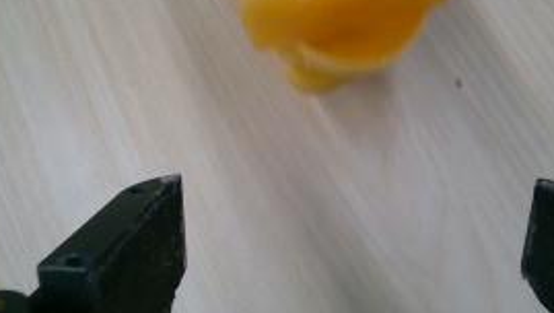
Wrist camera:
Query: Depth estimate for the surface at [406, 266], please.
A: 181 mm
B: 270 mm
Result: A
Query: How far is the surface at [215, 196] from where the picture was taken?
A: 706 mm
B: 373 mm
C: 197 mm
Result: C
Query: What depth would a depth sensor at the camera report for the surface at [7, 221]?
A: 202 mm
B: 137 mm
Result: A
